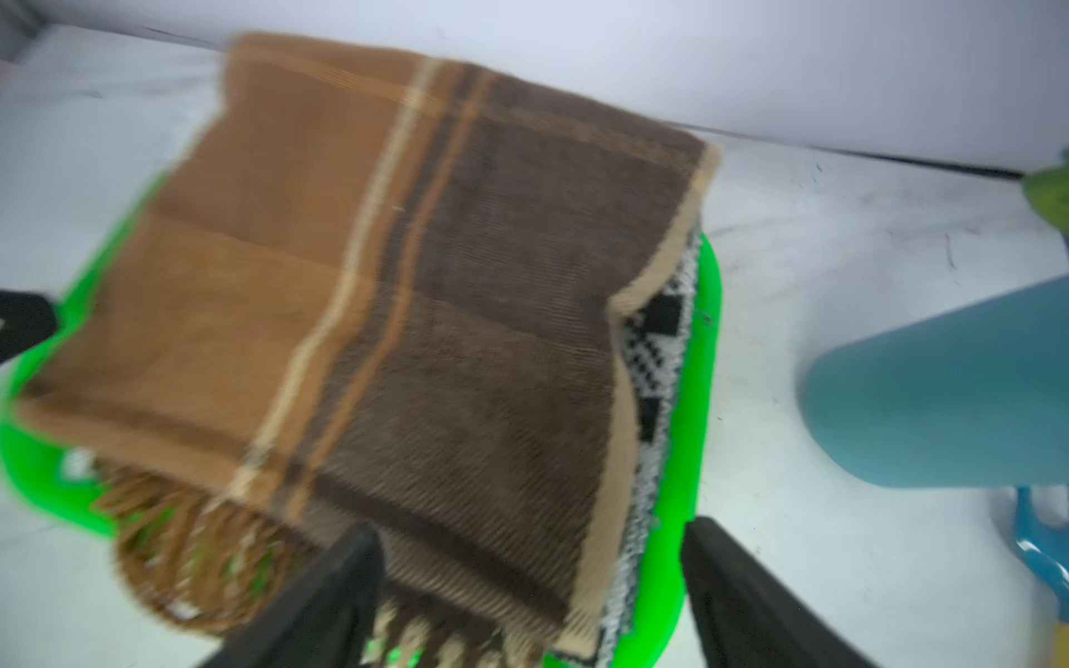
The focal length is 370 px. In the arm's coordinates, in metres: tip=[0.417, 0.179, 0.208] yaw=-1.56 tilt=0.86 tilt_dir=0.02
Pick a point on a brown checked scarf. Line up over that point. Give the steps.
Brown checked scarf: at (343, 351)
Going straight down, the gripper lands at: (532, 530)
Offset right in the image ~ -0.087 m
Offset up in the image ~ 0.067 m
Image right, in the arm's axes = (cos(yaw), sin(yaw)) = (cos(-1.56), sin(-1.56)) = (0.011, -1.000)
Image up, in the arm's axes = (-sin(yaw), cos(yaw)) = (1.000, 0.011)
Move = offset right * image right + offset up * image up = -0.087 * (0.011, -1.000) + 0.067 * (1.000, 0.011) = (0.066, 0.088) m
Target = tip + move = (0.417, 0.179) + (0.066, 0.088) = (0.483, 0.267) m
Distance to move = sqrt(0.066**2 + 0.088**2) = 0.110 m
Lined up before moving (within 0.02 m)? 0.110 >= 0.02, so no
